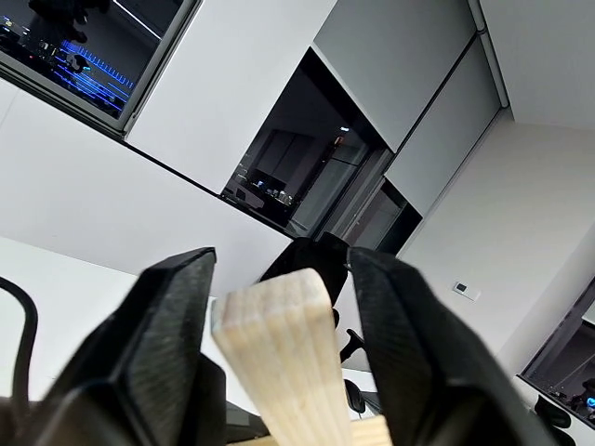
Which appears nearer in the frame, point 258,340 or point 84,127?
point 258,340

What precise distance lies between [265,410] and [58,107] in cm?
132.4

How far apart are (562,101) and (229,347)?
2.67 meters

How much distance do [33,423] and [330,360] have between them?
0.257ft

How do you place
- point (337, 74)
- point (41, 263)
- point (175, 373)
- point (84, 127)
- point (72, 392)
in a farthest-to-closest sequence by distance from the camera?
point (337, 74)
point (84, 127)
point (41, 263)
point (175, 373)
point (72, 392)

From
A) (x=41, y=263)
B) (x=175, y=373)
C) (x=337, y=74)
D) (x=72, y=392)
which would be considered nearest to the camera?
(x=72, y=392)

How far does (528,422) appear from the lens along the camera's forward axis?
43mm

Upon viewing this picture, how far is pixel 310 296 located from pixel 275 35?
1.41 metres

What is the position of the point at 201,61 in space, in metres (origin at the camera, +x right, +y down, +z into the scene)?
(-0.341, -0.692, 1.103)

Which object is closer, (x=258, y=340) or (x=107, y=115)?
(x=258, y=340)

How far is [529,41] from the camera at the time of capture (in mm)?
1653

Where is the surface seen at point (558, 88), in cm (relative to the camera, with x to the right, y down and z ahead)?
(171.3, -96.0, 177.1)

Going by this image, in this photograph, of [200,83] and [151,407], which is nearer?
[151,407]

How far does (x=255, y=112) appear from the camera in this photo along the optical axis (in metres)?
1.27

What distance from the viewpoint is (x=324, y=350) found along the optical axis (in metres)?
0.10

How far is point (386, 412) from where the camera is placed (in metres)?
0.07

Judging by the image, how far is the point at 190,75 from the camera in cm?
110.4

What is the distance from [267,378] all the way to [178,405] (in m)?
0.03

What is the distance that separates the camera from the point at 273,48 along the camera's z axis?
1204mm

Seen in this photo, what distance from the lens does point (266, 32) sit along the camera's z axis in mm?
1168

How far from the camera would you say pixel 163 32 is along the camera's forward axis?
44.44 inches

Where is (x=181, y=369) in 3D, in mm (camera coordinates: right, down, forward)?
(-28, 34, 74)

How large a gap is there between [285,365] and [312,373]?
0.01 m
